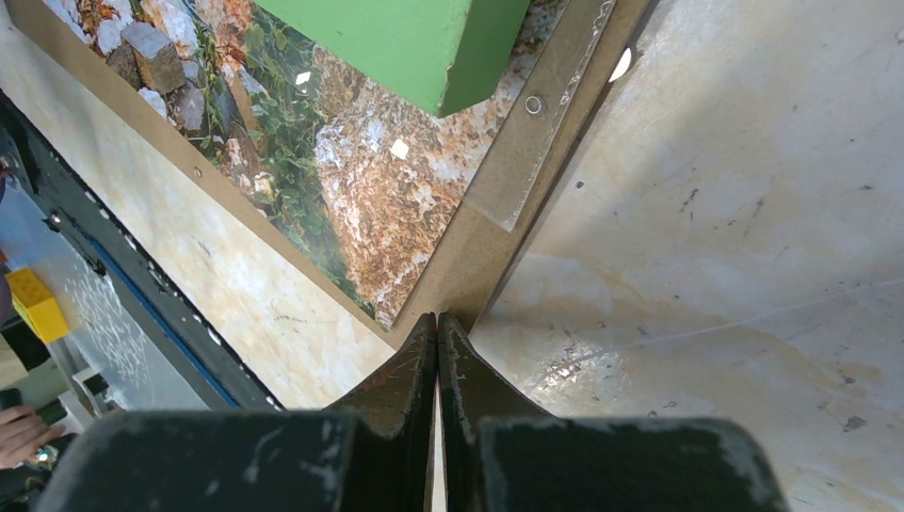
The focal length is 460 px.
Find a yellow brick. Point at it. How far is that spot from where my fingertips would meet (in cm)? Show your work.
Where the fingertips would meet: pixel (440, 323), depth ≈ 14.9 cm
Yellow brick: pixel (35, 304), depth ≈ 61.6 cm
Forward = object depth − fingertip depth = 61.6 − 14.9 = 46.7 cm
Right of the fingertips ≈ -55.9 cm
Down from the fingertips ≈ 4.1 cm
Total distance = √(forward² + right² + down²) = √(46.7² + (-55.9)² + 4.1²) = 73.0 cm
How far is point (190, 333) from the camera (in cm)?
33.9
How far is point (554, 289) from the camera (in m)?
0.12
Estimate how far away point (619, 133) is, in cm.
9.3
